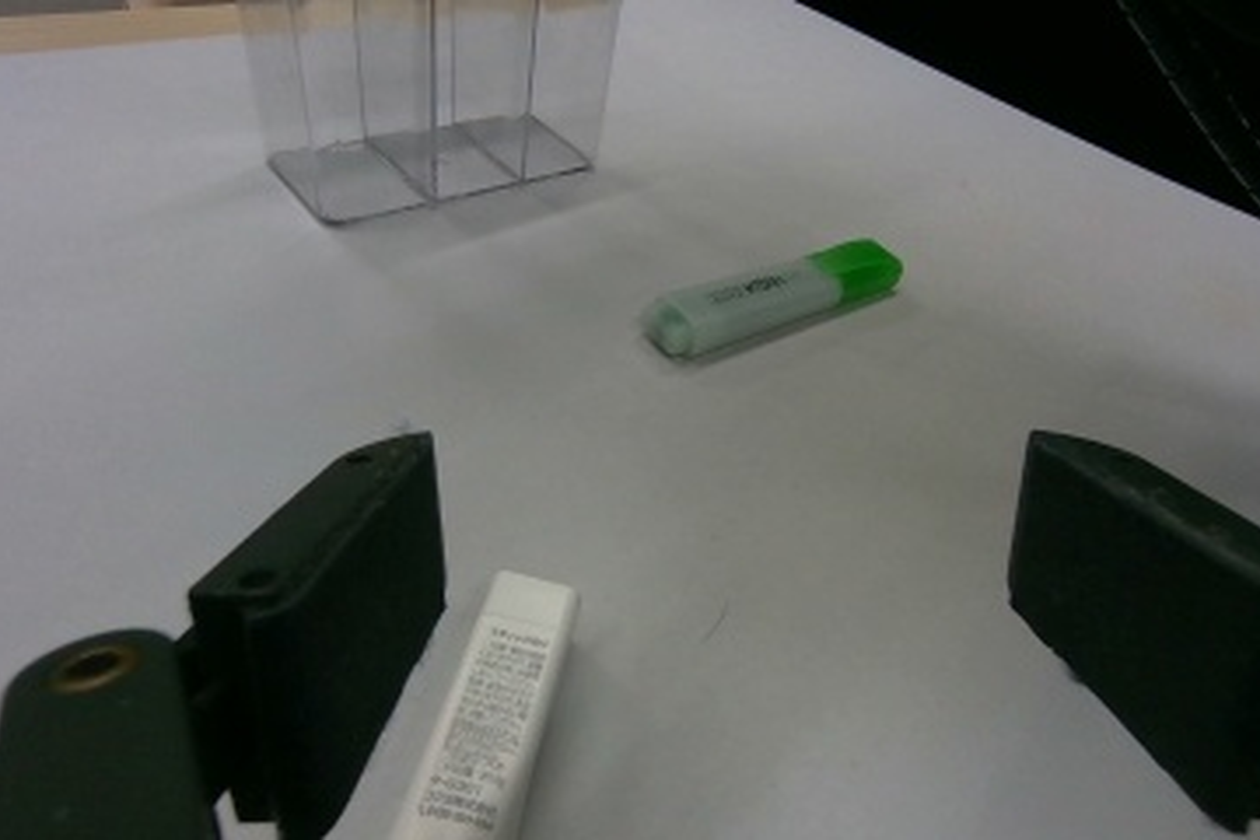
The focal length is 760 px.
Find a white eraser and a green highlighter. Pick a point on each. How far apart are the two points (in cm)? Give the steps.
White eraser: at (491, 726), depth ≈ 14.1 cm
Green highlighter: at (775, 299), depth ≈ 27.7 cm
Difference in the image plane ≈ 12.4 cm
Depth difference = 27.7 - 14.1 = 13.6 cm
Straight-line distance = √(difference in the image plane² + depth difference²) = √(12.4² + 13.6²) = 18.4 cm
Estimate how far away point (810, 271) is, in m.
0.293
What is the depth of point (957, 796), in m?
0.171
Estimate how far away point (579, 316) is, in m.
0.268
